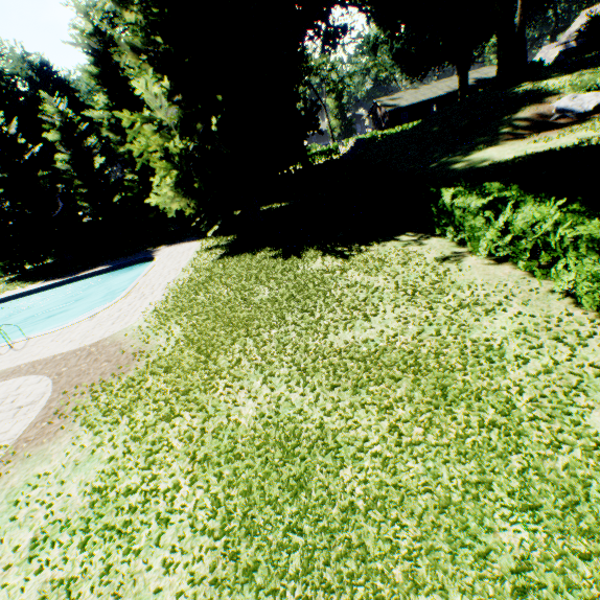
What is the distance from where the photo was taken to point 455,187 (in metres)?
11.0

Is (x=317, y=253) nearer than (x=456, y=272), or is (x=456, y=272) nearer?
(x=456, y=272)

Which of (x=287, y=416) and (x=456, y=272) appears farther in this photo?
(x=456, y=272)

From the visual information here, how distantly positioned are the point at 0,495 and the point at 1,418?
3.36 metres

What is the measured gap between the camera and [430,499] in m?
4.23

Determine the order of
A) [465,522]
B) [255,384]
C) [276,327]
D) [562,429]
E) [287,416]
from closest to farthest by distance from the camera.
[465,522]
[562,429]
[287,416]
[255,384]
[276,327]

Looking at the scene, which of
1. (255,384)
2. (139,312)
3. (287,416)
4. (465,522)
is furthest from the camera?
(139,312)

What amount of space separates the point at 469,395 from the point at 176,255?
18.9m

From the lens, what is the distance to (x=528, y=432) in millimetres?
4705

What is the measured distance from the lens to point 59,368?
10.5 metres

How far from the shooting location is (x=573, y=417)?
4.76 metres

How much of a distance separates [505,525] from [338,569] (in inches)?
76.9

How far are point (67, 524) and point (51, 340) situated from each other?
10055 millimetres

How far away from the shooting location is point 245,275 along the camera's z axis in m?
13.7

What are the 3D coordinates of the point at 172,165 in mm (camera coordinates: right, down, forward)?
(-6780, -7147, 17660)

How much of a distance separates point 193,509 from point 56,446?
422cm

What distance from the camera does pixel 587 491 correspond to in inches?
151

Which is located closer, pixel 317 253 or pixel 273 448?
pixel 273 448

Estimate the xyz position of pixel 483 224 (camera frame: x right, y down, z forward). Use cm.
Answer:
(500, -207, 921)

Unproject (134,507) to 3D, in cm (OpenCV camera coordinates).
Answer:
(-258, 323, 518)

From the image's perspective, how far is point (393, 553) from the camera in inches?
151

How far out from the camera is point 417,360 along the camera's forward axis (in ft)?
21.7

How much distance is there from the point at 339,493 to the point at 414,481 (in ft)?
3.36
